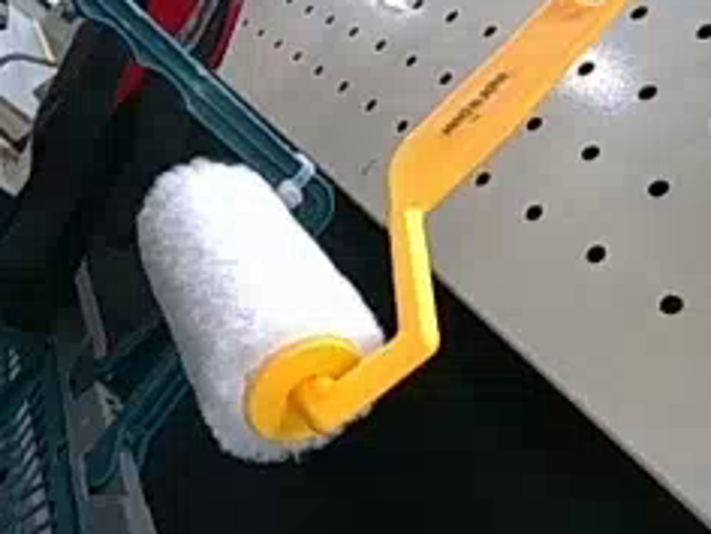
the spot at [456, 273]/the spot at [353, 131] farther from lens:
The spot at [353, 131]
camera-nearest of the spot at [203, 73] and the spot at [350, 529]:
The spot at [203, 73]
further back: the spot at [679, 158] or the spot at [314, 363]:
The spot at [679, 158]
